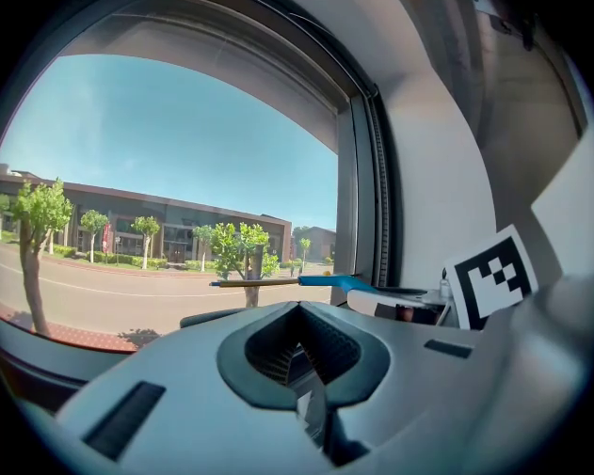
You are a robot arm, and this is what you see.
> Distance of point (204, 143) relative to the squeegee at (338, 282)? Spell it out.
thirty-nine centimetres
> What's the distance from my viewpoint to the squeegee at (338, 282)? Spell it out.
twenty centimetres
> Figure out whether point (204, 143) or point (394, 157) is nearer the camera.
point (204, 143)
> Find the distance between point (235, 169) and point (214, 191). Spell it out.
seven centimetres
